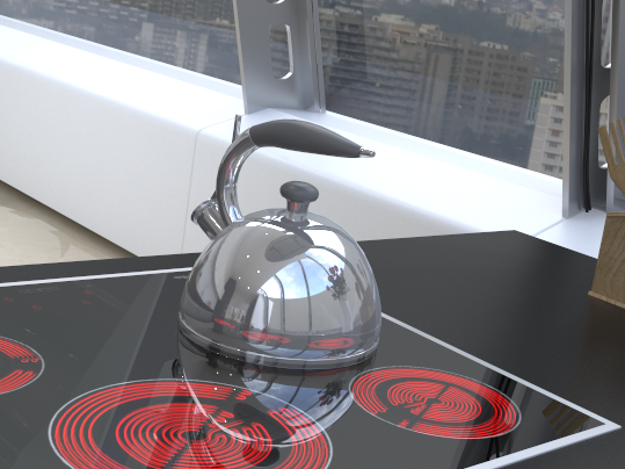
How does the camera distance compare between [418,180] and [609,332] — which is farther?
[418,180]

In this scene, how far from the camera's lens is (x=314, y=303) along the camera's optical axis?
1.04 meters

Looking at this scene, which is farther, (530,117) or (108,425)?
(530,117)

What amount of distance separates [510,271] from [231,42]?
311 centimetres

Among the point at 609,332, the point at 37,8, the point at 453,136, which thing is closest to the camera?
the point at 609,332

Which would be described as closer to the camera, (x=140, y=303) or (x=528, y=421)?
(x=528, y=421)

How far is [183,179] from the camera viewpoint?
3.93m

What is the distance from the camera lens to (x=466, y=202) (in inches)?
119

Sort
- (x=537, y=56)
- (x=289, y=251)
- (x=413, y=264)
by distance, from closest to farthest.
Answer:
(x=289, y=251) < (x=413, y=264) < (x=537, y=56)

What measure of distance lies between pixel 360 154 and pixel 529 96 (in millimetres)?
2287

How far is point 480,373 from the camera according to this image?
3.57 feet

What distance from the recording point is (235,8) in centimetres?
379

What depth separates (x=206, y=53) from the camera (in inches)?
182

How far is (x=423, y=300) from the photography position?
1328 mm

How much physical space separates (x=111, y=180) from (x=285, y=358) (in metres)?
3.41

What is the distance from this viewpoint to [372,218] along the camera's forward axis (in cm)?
315

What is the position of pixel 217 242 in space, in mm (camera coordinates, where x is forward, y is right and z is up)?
(1098, -100, -8)

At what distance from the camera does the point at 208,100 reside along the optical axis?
4.17 m

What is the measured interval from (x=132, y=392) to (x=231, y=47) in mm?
3669

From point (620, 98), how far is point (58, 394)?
2.14 metres

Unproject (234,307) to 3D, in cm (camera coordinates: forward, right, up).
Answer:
(104, -8, -7)

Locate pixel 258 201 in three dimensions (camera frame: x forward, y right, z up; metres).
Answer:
(3.58, -0.19, 0.12)

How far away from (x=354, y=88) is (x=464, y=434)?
10.0 feet
